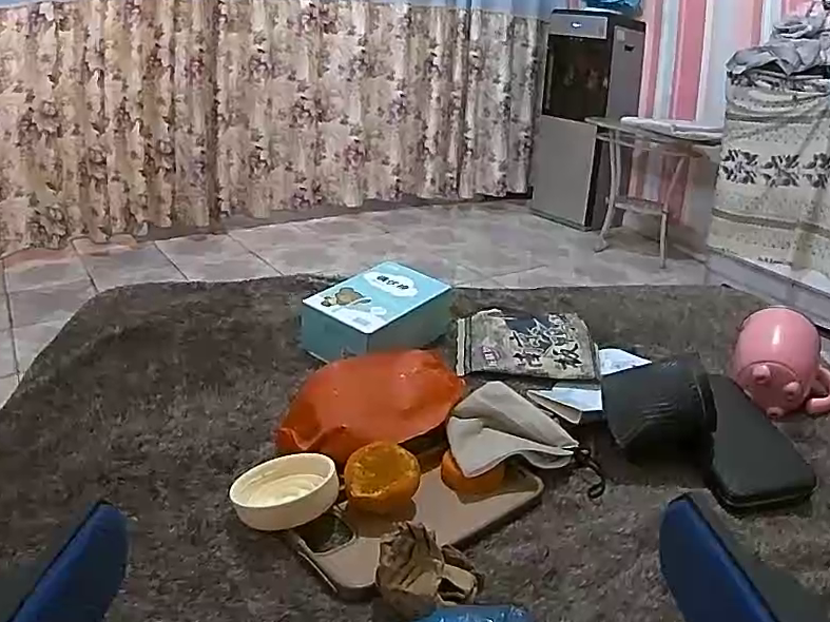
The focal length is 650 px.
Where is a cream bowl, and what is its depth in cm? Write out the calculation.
Position in the image: (285, 491)
Opposite edges: (235, 513), (337, 472)
Apparent size = sqrt((337 - 235)^2 + (513 - 472)^2) = 110 px
Physical size ≈ 6.0 cm
Depth = focal length * physical size / apparent size = 650 * 6.0 / 110 = 35.5 cm
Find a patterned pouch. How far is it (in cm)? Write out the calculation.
Position in the image: (526, 344)
Opposite edges: (456, 341), (594, 349)
Apparent size = sqrt((594 - 456)^2 + (349 - 341)^2) = 138 px
Physical size ≈ 11.7 cm
Depth = focal length * physical size / apparent size = 650 * 11.7 / 138 = 55.1 cm
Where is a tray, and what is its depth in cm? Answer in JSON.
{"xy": [496, 499], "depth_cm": 37.7}
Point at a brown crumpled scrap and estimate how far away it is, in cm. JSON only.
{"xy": [417, 570], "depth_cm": 28.1}
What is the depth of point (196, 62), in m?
2.231
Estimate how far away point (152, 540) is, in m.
0.324
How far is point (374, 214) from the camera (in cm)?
288.4
